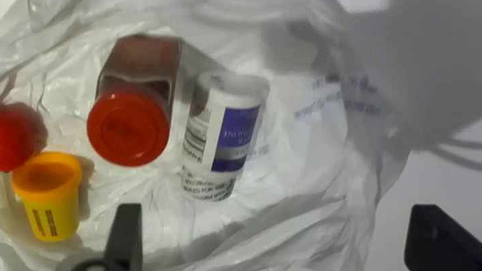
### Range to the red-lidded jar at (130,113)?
Depth: 25.5 centimeters.

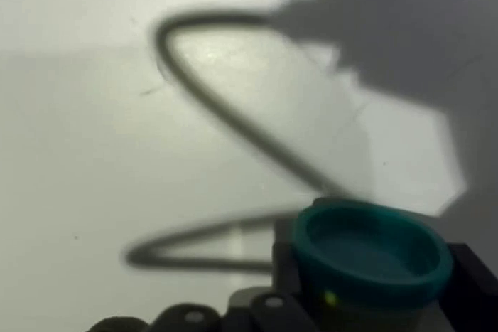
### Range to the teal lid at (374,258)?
Depth: 16.5 centimeters.

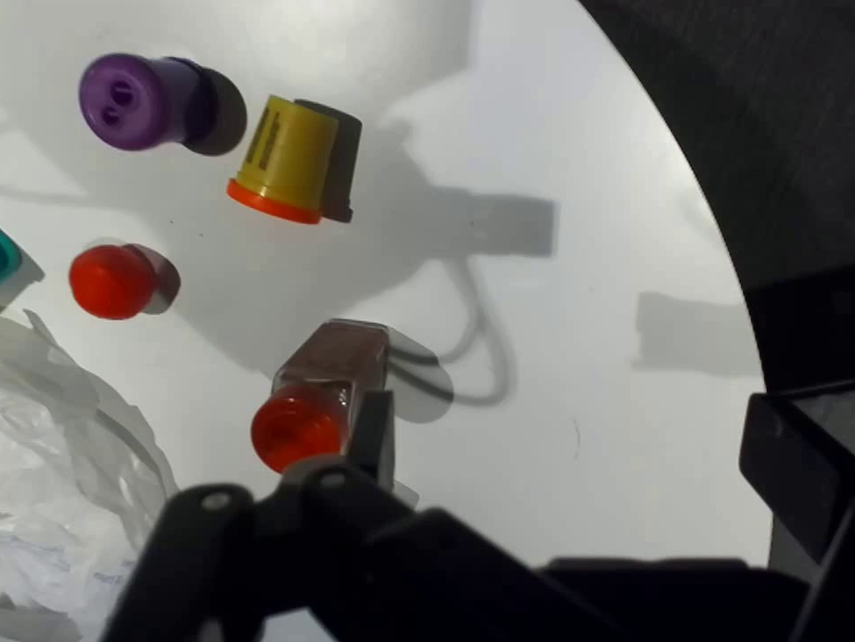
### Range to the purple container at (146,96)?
Depth: 31.0 centimeters.

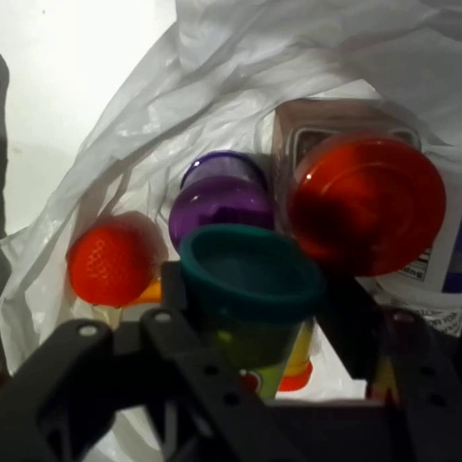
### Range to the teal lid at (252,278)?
Depth: 16.0 centimeters.

